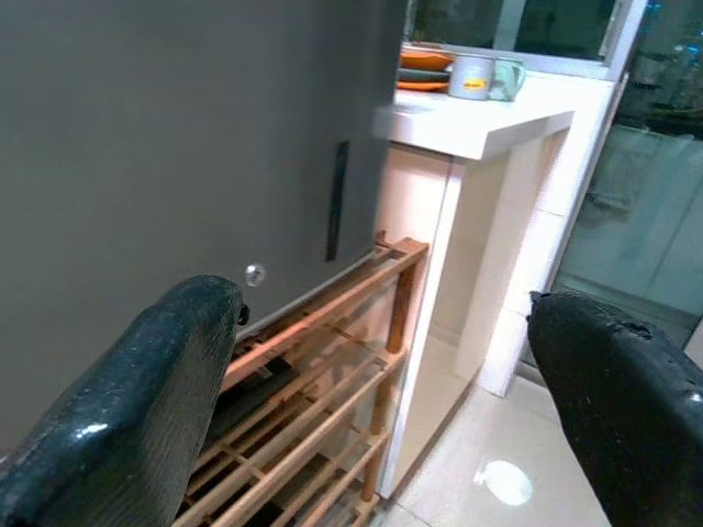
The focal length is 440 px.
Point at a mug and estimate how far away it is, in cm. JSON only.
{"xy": [472, 71], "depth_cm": 85.7}
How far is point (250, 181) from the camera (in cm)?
31.5
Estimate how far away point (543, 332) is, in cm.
9.4
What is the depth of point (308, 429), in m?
0.55
